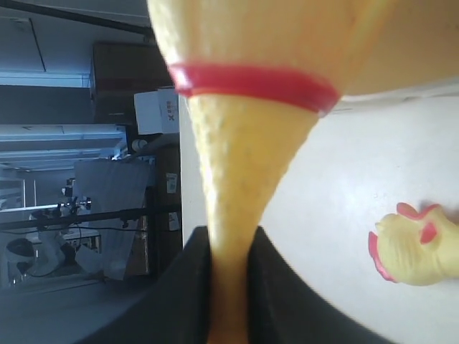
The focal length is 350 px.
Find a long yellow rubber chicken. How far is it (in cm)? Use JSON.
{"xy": [413, 251], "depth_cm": 24.4}
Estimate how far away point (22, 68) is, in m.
1.998
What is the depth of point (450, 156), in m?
0.250
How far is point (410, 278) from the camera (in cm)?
24.6
